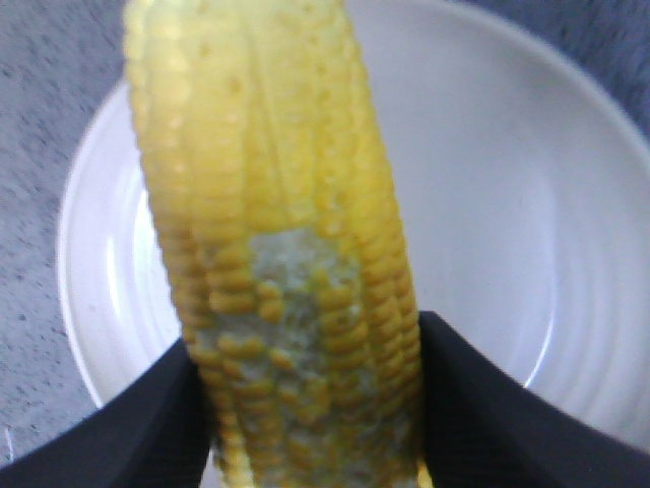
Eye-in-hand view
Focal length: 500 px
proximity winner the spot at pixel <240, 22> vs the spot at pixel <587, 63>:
spot at pixel <240, 22>
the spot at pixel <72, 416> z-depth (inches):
9.2
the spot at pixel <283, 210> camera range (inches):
3.3
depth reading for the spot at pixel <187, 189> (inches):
3.3
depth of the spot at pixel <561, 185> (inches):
5.3
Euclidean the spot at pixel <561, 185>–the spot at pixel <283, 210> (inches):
3.5
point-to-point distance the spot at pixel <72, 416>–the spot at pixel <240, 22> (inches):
8.6
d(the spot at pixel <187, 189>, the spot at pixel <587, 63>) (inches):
4.8
